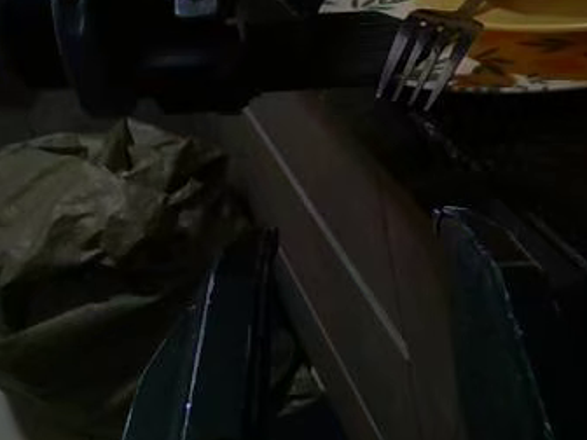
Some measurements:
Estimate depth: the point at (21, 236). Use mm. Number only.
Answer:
1011
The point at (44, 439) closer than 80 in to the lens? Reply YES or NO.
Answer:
YES.
